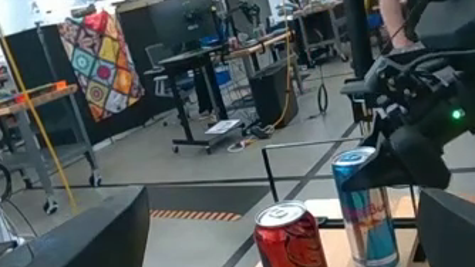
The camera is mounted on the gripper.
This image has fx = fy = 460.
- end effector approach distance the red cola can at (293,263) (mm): 287
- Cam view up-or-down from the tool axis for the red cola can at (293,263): down
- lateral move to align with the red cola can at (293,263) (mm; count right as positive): 39
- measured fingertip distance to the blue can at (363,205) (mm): 424
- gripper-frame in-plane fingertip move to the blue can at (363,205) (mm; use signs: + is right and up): 122, -200
